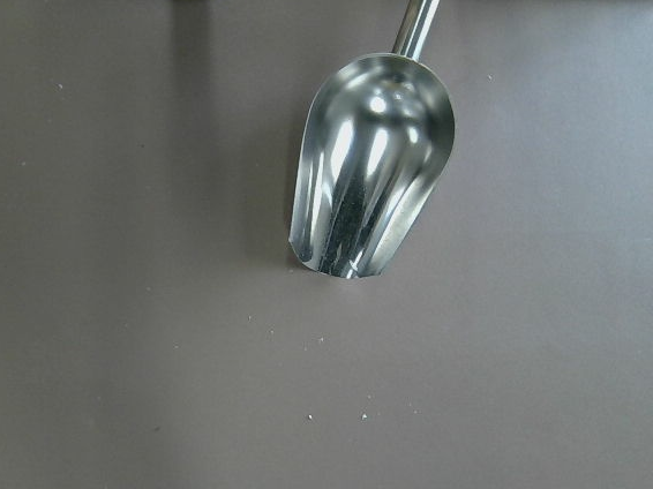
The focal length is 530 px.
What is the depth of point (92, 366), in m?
0.361
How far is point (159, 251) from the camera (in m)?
0.364
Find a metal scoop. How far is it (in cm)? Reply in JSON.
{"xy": [380, 129], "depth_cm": 35.3}
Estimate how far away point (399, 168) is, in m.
0.354
